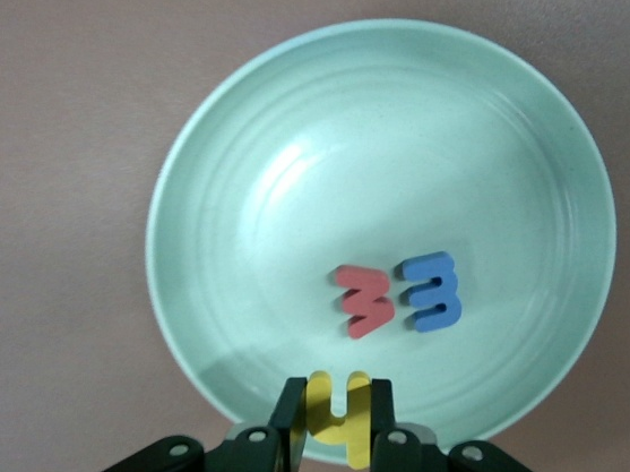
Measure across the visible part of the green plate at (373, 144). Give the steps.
Real size: about 19.4 cm
Edges: (152, 198), (613, 258)
Size in the image = sqrt((613 - 152)^2 + (258 - 198)^2) = 465 px
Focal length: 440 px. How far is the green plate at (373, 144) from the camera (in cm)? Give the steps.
Depth = focal length * real size / size in the image = 440 * 19.4 / 465 = 18.4 cm
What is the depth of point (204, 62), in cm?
18.3
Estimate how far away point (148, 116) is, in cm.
18.8
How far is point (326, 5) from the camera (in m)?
0.18
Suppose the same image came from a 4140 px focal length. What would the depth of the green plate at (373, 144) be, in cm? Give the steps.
Depth = focal length * real size / size in the image = 4140 * 19.4 / 465 = 172.7 cm
